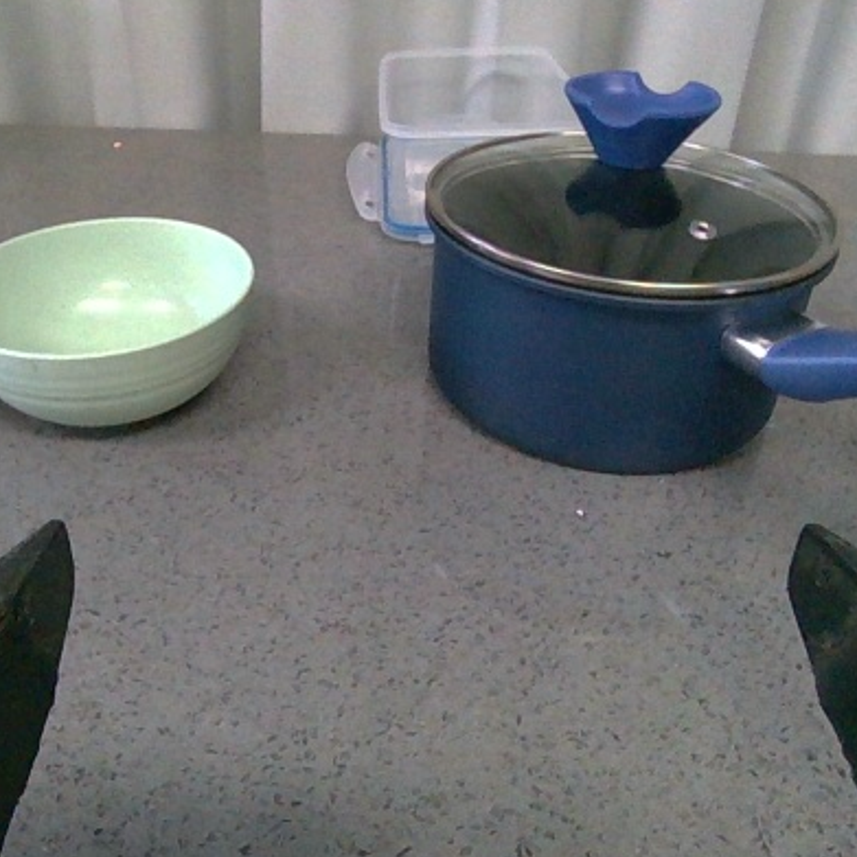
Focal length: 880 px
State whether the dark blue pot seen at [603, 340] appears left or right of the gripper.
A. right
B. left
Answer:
A. right
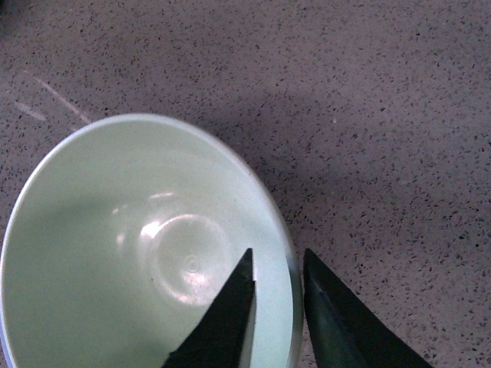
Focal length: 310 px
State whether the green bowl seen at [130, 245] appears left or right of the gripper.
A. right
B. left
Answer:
B. left
